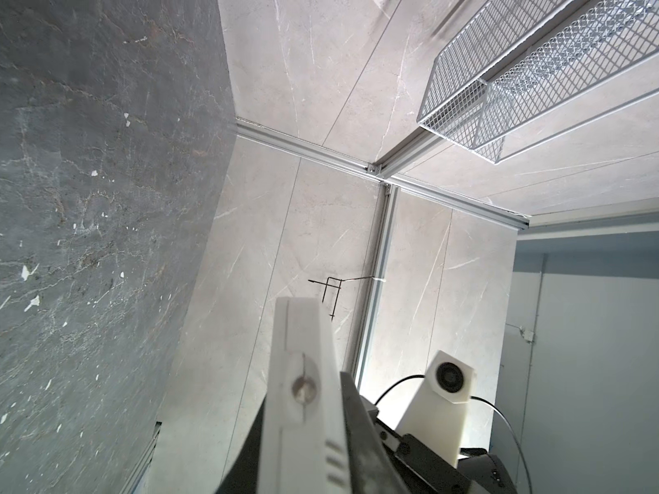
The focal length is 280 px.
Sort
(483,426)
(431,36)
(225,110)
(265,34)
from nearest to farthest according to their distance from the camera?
(431,36) < (265,34) < (225,110) < (483,426)

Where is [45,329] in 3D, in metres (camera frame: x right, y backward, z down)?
(-0.203, -0.187, 0.055)

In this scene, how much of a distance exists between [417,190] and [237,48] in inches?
23.63

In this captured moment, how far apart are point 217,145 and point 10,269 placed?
0.431m

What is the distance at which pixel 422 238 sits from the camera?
877 millimetres

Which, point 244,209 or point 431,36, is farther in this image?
point 244,209

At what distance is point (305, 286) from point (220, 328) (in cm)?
24.9

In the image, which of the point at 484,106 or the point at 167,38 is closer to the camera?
the point at 167,38

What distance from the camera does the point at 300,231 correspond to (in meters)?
0.788

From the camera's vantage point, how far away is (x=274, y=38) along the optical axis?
427 millimetres

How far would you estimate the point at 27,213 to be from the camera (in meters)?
0.147

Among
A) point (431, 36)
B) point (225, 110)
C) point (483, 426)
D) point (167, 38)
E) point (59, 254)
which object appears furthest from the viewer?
point (483, 426)

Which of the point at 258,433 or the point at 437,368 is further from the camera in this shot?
the point at 437,368

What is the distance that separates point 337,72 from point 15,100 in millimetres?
448

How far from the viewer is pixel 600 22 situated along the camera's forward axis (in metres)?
0.287

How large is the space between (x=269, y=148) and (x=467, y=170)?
20.81 inches

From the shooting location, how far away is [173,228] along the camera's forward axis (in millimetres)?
396

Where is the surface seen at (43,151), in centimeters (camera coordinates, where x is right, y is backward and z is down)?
(-16.5, -14.6, -5.1)

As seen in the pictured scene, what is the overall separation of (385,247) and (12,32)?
775 mm

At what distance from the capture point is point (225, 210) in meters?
0.735

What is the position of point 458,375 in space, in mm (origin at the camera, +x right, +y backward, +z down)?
(108, -246, 101)

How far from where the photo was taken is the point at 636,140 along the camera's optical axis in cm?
48.4

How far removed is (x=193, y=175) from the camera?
0.423 meters
